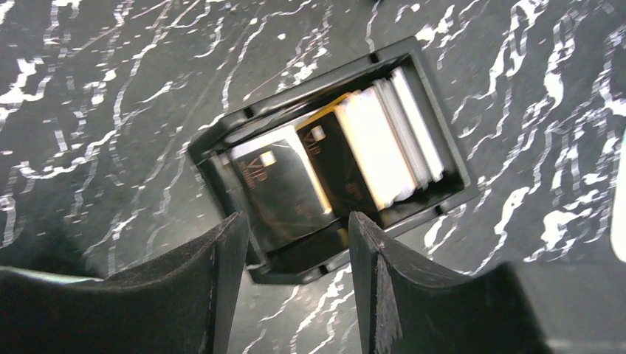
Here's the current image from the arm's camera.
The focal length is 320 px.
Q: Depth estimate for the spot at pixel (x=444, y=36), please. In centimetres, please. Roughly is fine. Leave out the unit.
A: 30
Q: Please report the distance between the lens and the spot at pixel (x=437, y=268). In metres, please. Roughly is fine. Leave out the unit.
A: 0.08
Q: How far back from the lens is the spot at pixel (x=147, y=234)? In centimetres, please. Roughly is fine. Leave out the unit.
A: 27
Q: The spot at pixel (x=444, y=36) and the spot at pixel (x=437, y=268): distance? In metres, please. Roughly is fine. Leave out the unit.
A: 0.28
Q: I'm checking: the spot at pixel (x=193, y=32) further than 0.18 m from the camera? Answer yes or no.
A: Yes
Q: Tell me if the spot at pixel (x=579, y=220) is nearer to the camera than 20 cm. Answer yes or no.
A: No
